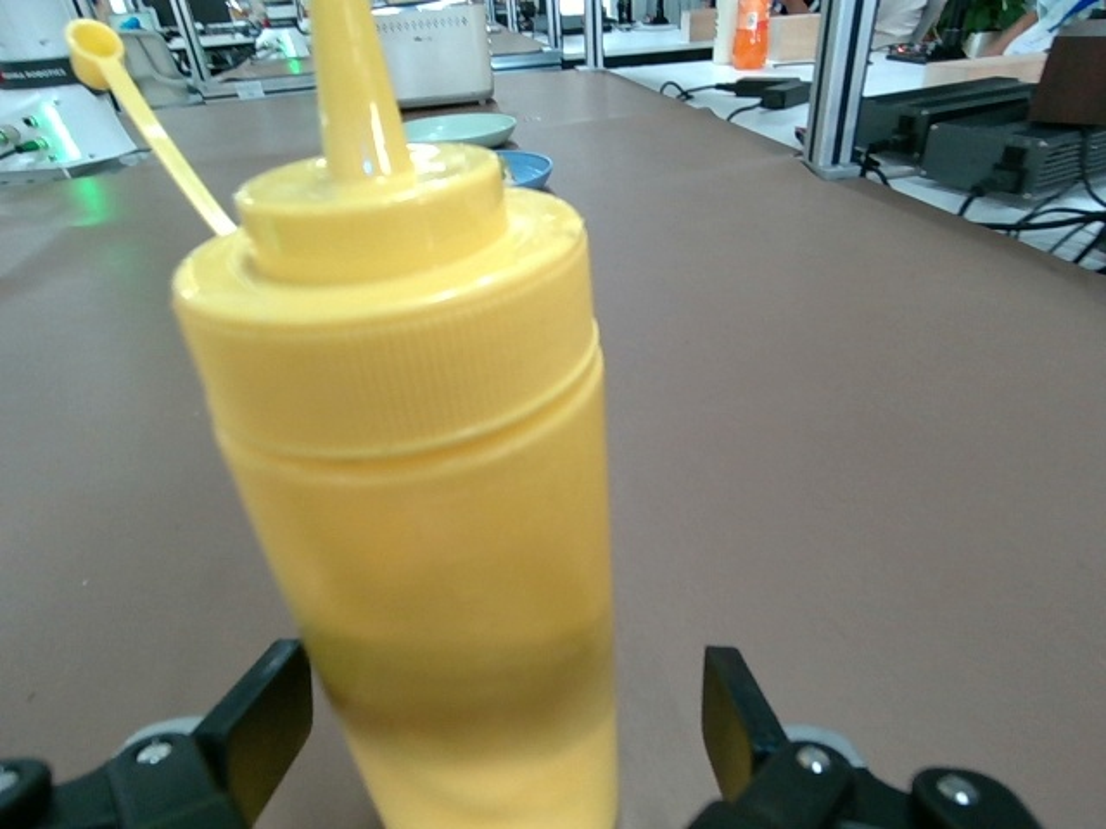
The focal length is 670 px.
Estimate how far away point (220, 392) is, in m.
0.090
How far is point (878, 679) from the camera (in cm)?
21.1
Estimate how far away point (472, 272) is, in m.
0.081
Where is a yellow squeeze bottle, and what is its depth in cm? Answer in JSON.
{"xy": [393, 337], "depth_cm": 8.0}
